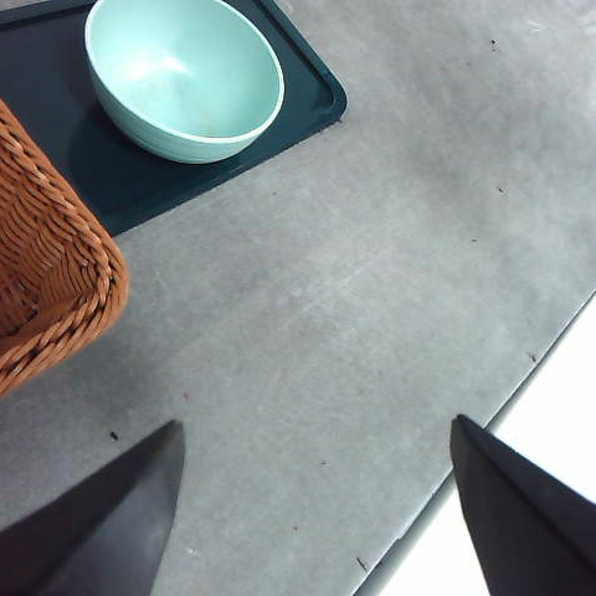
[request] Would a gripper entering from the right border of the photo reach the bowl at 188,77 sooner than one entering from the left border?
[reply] no
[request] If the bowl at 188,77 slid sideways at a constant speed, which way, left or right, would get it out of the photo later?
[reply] right
